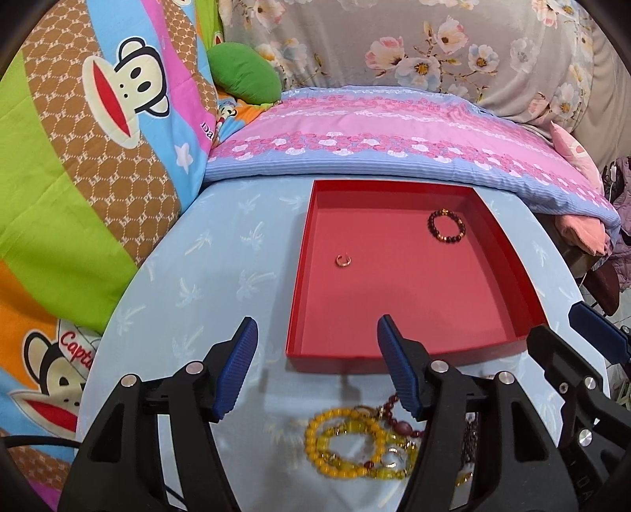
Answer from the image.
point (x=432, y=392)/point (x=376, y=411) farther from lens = point (x=376, y=411)
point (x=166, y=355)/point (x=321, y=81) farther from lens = point (x=321, y=81)
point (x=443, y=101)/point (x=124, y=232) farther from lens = point (x=443, y=101)
